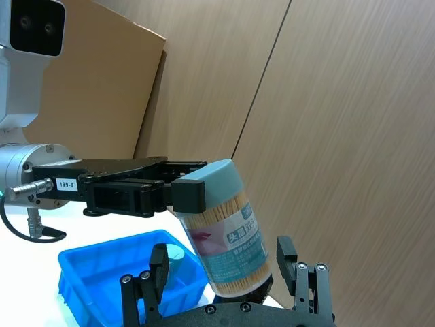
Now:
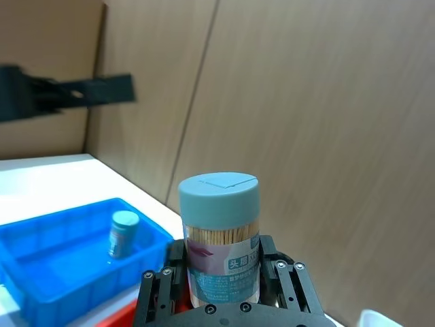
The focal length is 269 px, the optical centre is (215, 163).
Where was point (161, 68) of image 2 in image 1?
[210, 112]
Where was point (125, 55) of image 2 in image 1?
[177, 97]
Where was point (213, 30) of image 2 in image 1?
[262, 84]
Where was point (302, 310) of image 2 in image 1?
on the gripper
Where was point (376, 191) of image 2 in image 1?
[417, 251]
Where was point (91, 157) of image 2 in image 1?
hidden
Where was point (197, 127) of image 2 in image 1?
[239, 169]
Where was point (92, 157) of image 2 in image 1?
hidden
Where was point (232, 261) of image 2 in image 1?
moved
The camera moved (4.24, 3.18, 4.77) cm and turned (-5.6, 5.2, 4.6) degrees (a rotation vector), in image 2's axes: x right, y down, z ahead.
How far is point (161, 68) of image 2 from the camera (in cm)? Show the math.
Match in image 1: (210, 112)
Lens distortion: small
Corrected for the turn = (210, 112) rotated by (5.6, -5.2, -4.6) degrees = (180, 85)
Disparity in x = 180 - 161 = 19 px
Pixels from centre = 180 - 215 = -35 px
Depth = (focal length · move right - pixels from centre · move ahead) / disparity = (269 · 4.24 - (-35) · 4.77) / 19 = (1140.56 - (-166.95)) / 19 = 1307.51 / 19 = 68.8 cm
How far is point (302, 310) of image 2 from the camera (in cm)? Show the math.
Match in image 1: it moves with the camera, so can't triangulate
Depth by eye ≈ 12.3 cm
